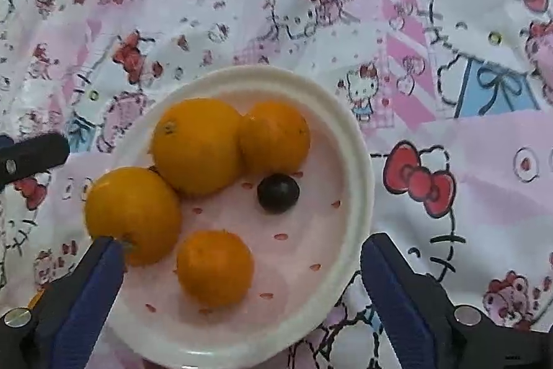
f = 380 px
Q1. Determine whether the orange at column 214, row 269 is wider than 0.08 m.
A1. No.

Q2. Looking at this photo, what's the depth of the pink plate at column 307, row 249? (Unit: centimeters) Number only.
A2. 20.7

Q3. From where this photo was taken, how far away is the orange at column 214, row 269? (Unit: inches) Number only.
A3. 7.6

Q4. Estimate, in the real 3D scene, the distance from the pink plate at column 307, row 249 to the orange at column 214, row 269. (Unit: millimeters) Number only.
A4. 53

